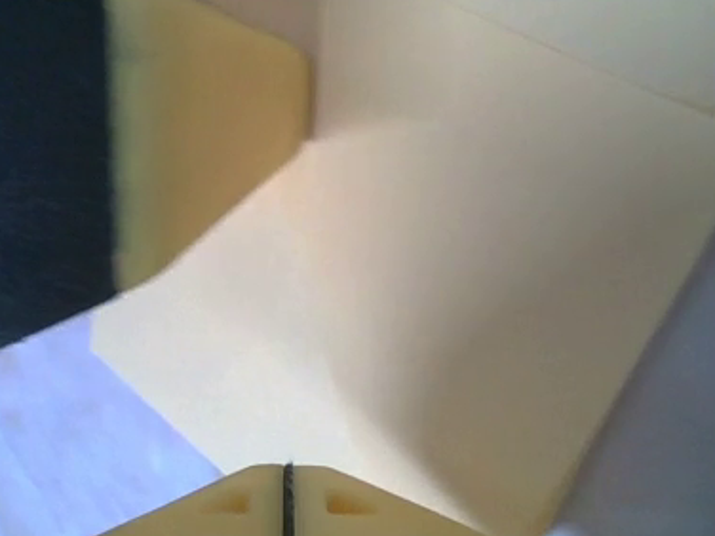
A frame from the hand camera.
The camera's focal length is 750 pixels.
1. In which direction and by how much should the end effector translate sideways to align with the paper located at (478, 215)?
right 0.023 metres
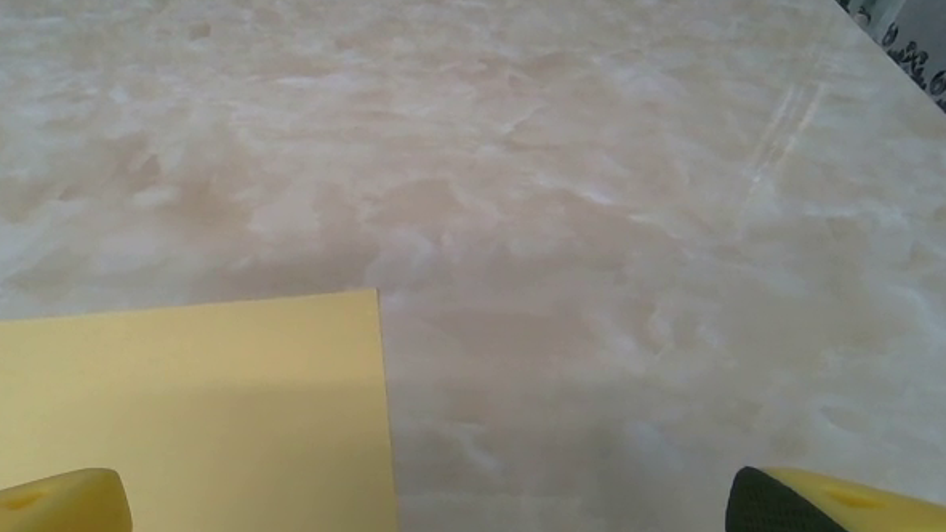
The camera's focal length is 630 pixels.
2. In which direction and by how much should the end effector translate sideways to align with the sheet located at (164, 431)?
left 0.079 metres
